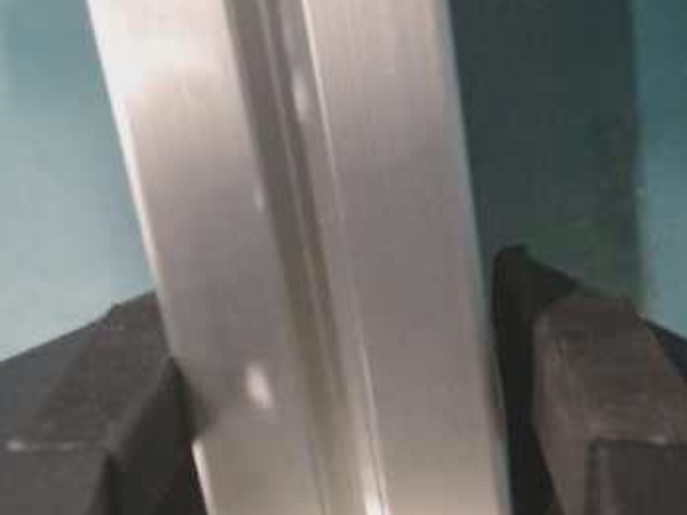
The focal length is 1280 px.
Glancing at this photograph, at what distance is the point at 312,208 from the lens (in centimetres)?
12.0

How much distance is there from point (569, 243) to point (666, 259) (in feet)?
0.05

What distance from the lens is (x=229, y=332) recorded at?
0.12m

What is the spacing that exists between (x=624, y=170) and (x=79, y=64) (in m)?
0.08

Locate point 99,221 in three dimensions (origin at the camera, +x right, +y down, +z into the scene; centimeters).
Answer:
(-3.5, -0.5, 18.3)

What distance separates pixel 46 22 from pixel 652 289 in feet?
0.30

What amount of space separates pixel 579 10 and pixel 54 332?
8.8cm

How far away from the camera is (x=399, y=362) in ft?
0.39

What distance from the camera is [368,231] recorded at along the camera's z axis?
0.12 metres

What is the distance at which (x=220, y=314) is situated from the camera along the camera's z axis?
11.9 cm

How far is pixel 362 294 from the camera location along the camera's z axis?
11.8 centimetres

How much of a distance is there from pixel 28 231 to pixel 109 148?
18 mm

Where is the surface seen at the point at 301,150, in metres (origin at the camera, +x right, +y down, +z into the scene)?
(-0.004, -0.010, 0.118)

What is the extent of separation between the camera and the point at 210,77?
112 mm

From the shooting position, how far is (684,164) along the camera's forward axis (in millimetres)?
179

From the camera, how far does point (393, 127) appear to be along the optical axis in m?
0.11

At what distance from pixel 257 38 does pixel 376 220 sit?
0.02 m

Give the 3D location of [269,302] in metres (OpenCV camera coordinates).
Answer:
(-0.007, 0.004, 0.119)
